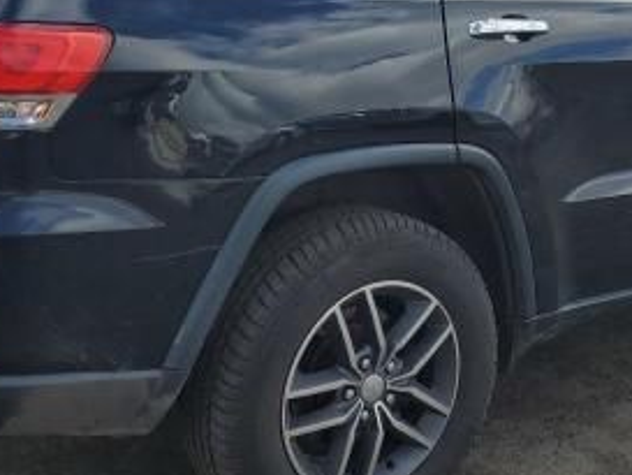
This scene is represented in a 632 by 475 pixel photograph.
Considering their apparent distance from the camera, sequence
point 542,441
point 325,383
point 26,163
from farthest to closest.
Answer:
1. point 542,441
2. point 325,383
3. point 26,163

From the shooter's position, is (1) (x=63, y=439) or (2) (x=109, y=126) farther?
(1) (x=63, y=439)

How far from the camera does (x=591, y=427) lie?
12.8 ft

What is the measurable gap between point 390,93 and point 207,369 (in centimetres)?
76

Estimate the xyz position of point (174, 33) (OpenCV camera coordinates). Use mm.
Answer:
(-299, -433, 2692)

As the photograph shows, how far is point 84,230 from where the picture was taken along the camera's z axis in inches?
104

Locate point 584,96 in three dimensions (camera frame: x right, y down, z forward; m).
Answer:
(0.73, -0.38, 3.37)

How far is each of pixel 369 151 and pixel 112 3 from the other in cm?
70

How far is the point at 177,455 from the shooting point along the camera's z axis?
12.2 feet

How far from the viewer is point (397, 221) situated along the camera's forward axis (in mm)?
3099

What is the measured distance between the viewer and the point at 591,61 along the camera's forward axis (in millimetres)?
3355

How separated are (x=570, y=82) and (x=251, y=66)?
992mm

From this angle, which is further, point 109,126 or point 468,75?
point 468,75

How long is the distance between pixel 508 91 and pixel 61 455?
1646 mm

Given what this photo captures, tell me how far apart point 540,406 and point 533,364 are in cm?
37

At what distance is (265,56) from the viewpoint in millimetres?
2788

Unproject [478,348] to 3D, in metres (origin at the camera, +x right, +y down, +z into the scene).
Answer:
(0.42, 0.28, 3.28)

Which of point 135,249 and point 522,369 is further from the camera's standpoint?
point 522,369

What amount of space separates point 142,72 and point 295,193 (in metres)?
0.48

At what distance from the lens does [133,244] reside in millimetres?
2702

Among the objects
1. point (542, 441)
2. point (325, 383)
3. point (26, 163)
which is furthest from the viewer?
point (542, 441)

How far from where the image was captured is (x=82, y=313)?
2712 mm

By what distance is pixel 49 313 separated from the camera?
8.81 ft
